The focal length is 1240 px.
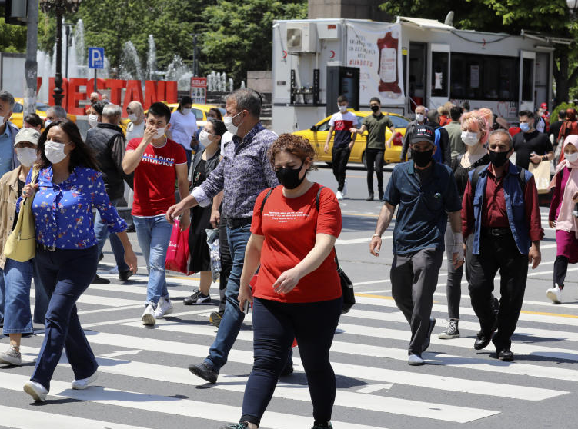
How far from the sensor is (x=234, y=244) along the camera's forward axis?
29.0 ft

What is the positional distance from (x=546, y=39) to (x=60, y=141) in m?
38.1

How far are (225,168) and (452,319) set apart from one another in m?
2.89

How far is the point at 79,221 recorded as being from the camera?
790cm

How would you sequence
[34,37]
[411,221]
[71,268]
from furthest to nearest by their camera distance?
[34,37] > [411,221] > [71,268]

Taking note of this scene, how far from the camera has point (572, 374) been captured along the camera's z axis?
9.17 meters

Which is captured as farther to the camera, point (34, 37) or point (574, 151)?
point (34, 37)

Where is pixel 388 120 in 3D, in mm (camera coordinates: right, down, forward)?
(1936, -1838, 24121)

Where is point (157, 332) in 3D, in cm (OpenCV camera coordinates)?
(-115, 103, 1077)

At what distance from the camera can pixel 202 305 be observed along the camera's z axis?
12.4 meters

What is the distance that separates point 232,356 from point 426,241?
1.77 m

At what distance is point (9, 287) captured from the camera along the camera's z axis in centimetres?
902

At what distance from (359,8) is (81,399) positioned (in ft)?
156

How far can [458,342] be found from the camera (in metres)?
10.6

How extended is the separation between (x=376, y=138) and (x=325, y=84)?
1262 cm

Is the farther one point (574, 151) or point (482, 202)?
point (574, 151)

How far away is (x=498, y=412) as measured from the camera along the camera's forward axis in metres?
7.81

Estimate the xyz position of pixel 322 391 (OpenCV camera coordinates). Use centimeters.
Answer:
(18, 96, 665)

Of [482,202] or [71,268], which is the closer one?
[71,268]

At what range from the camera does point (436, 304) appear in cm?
1280

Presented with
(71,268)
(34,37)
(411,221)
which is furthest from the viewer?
(34,37)

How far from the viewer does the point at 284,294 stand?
648cm

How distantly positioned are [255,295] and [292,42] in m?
30.9
